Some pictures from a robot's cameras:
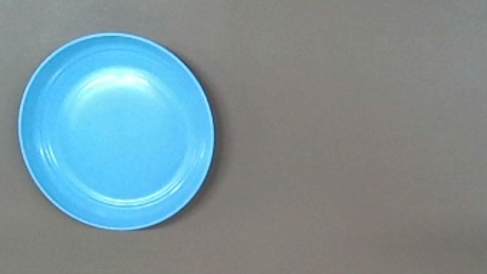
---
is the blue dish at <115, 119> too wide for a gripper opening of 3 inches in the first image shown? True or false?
true
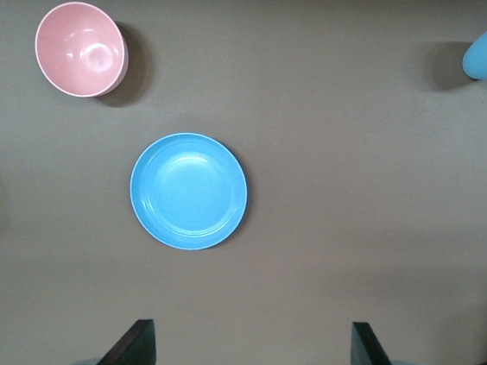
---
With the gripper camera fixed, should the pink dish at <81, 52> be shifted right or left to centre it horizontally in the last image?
right
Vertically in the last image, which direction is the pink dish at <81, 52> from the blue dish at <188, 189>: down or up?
up
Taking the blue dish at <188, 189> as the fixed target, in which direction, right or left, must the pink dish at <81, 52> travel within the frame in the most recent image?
right
